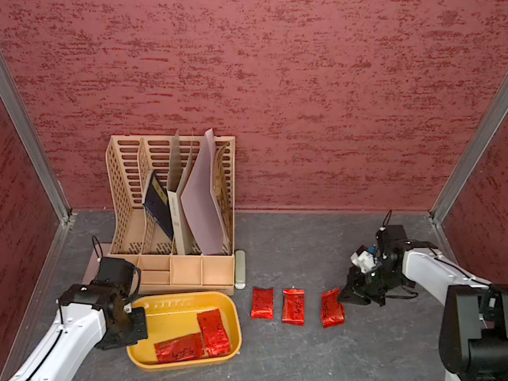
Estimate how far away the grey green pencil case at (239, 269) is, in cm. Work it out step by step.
Edges: (239, 249), (239, 289)
Real size ≈ 11.1 cm
Size in pixels = 289 - 249 = 40 px
Focal length ≈ 390 px
Depth = focal length · real size / size in pixels = 390 · 11.1 / 40 = 108.2 cm
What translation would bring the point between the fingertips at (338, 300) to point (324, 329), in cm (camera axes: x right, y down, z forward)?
-3.8, 7.2, -0.8
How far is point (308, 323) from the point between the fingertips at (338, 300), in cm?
9.7
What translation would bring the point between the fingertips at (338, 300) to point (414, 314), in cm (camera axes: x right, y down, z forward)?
20.3, 4.2, 3.1
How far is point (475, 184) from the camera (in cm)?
109.7
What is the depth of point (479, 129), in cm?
102.8
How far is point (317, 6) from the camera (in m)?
0.81
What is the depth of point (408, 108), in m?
1.00
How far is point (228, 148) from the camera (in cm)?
104.2
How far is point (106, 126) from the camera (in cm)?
103.7
